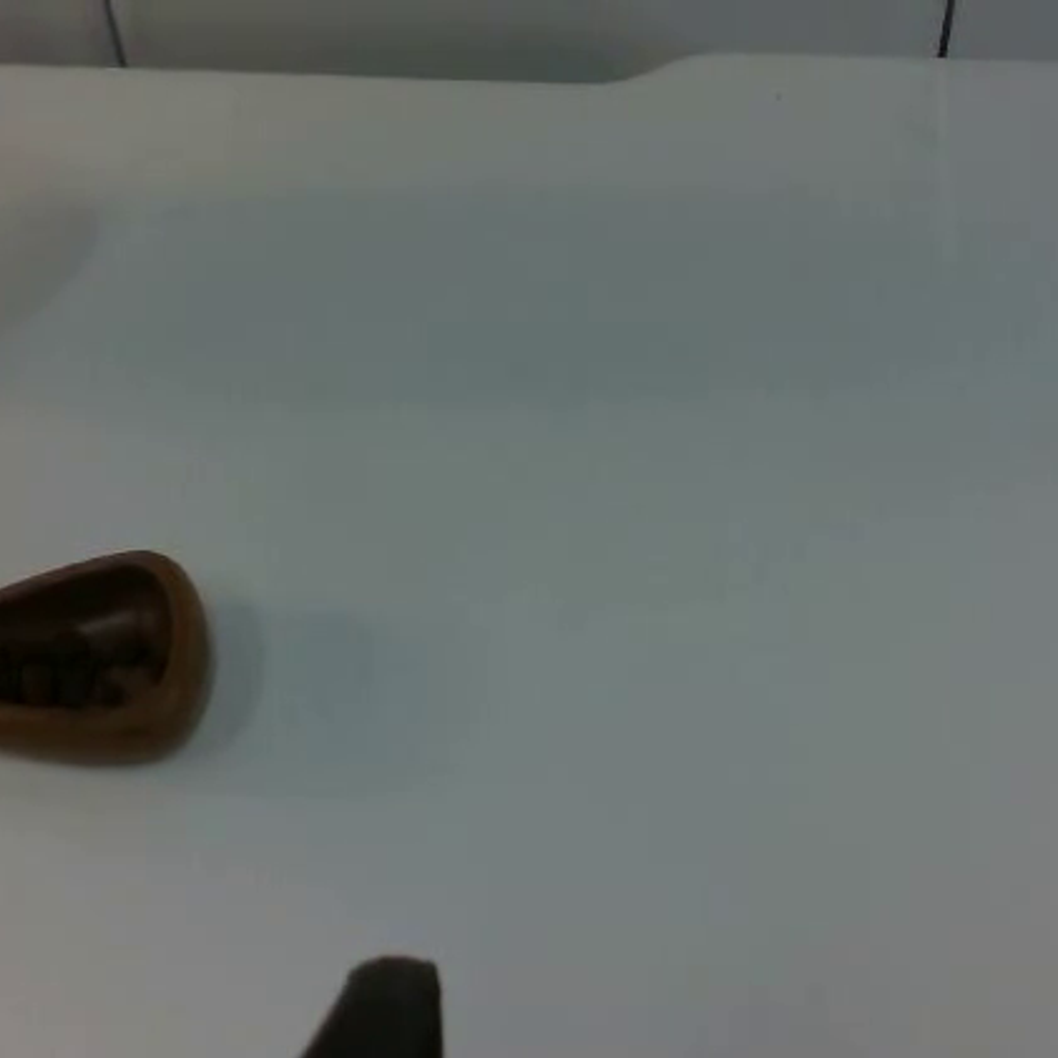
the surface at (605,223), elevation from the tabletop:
0 millimetres
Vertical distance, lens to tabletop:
386 millimetres
